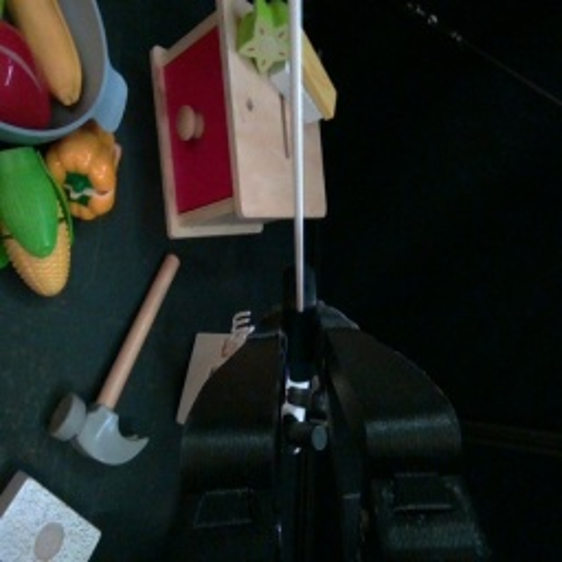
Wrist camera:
Does the spot at pixel (9, 343) fall at a range of less than 0.18 m from the camera? Return a boolean.
false
which is deeper the spot at pixel (137, 80) or the spot at pixel (543, 484)
spot at pixel (543, 484)
How far do you reckon the spot at pixel (137, 80) is from the spot at pixel (444, 336) in metres? Leave out the unit.
0.494
What is the direct line distance between the spot at pixel (139, 240) and the spot at pixel (543, 484) in metres? Leave out the unit.
0.563
Next: the spot at pixel (444, 336) or the spot at pixel (159, 407), which is closer to the camera?
spot at pixel (159, 407)
Please compute the straight-line distance between the spot at pixel (124, 290) and the spot at pixel (9, 343). Give it in metres. Leave out the unit.
0.094
